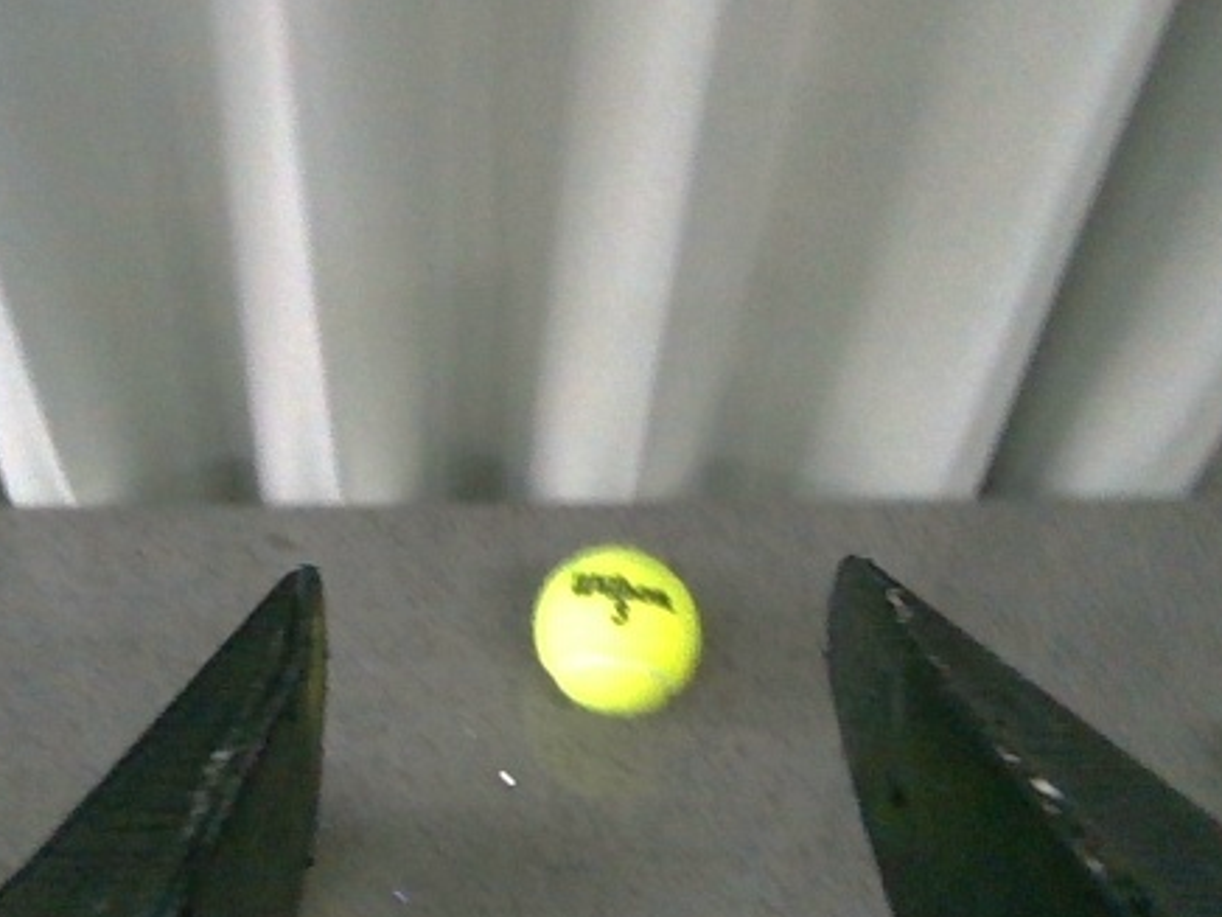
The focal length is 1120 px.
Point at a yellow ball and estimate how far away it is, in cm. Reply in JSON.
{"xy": [615, 621], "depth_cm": 45.7}
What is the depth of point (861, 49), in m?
0.456
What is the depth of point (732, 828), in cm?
45.0
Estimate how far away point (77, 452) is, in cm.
55.8
